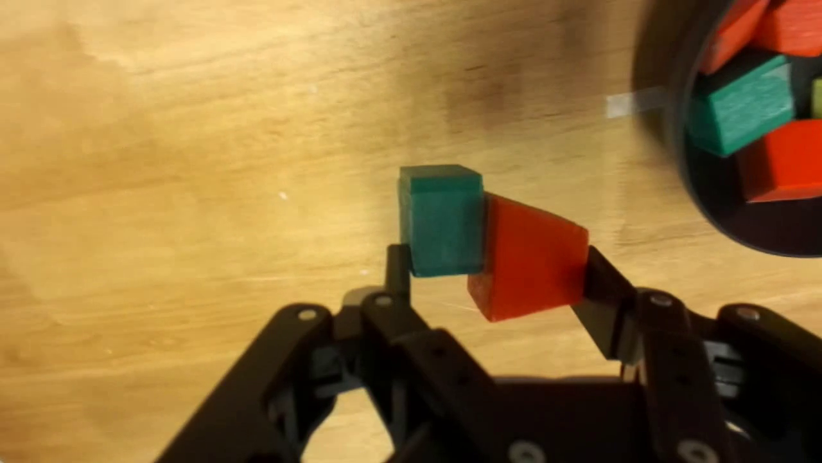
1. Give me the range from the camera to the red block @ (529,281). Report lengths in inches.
Roughly 6.1 in
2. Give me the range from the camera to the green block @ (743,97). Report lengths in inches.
Roughly 9.3 in
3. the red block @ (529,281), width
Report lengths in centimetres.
Roughly 3.3 cm
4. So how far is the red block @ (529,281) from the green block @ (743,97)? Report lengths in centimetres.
Roughly 17.3 cm
